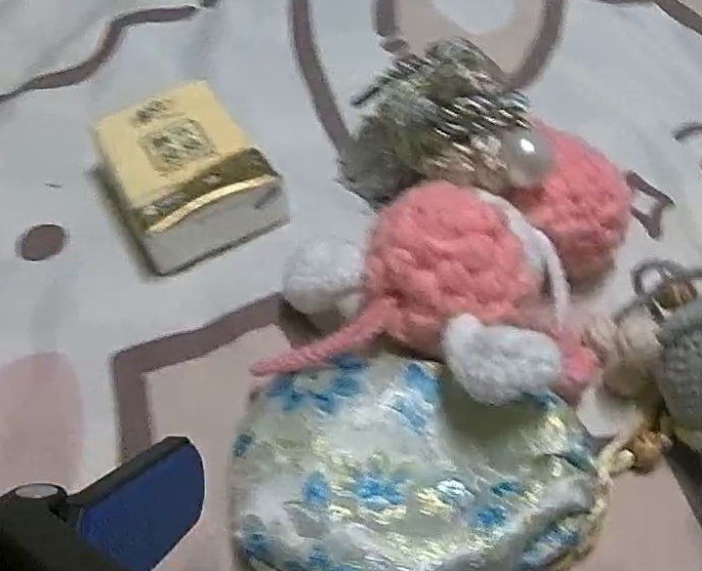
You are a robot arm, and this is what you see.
The spot at x=647, y=106 appears at a camera distance of 33.4 centimetres.
From where the picture was taken, the spot at x=41, y=294 is about 26.3 centimetres away.
Judging by eye, the spot at x=53, y=273 is 27.0 centimetres from the camera.
The segment joining the spot at x=423, y=434 and the spot at x=53, y=273 has a length of 15.3 centimetres.
Relative to the camera, the spot at x=423, y=434 sits at a depth of 20.3 centimetres.
The camera's distance to the spot at x=506, y=497 comes out to 18.9 centimetres.
A straight line from the spot at x=647, y=106 to the spot at x=41, y=294 would be 27.6 centimetres long.
